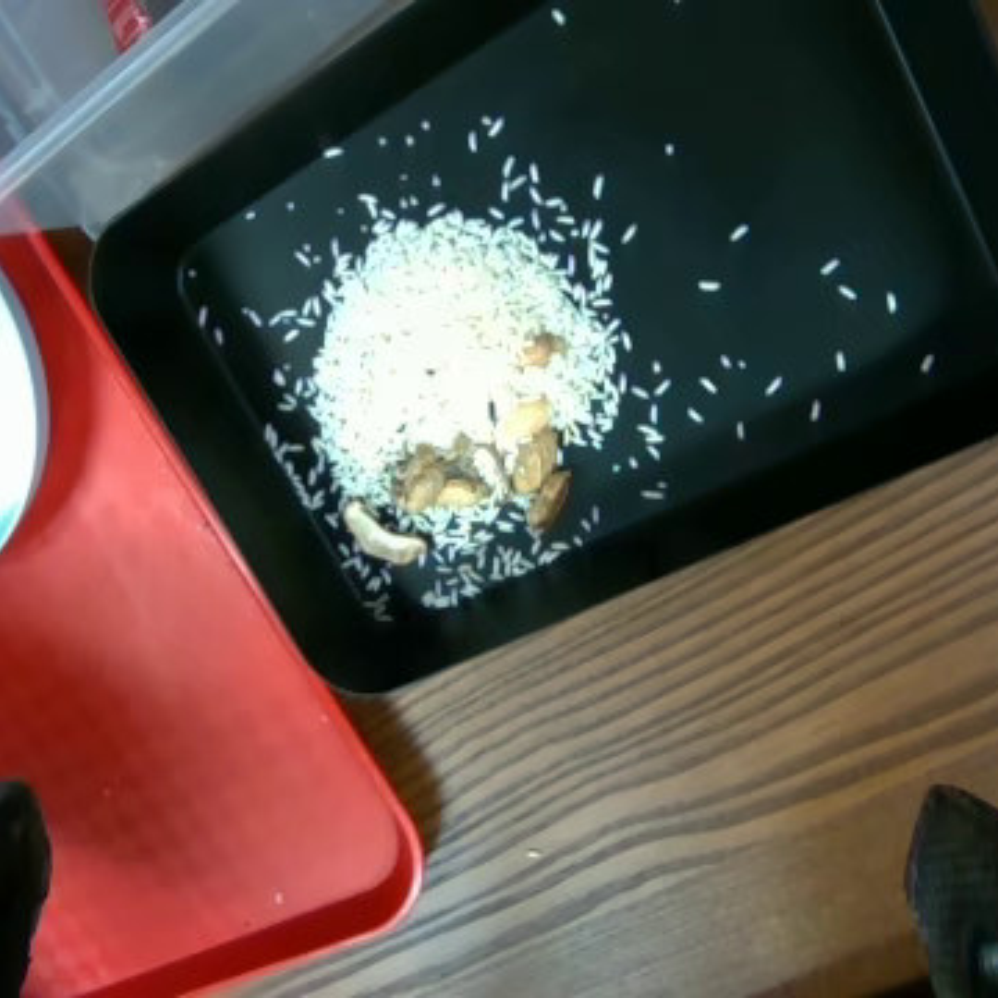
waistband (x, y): Can't see any waistband.
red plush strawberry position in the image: Not found.
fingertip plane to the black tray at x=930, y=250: 21 cm.
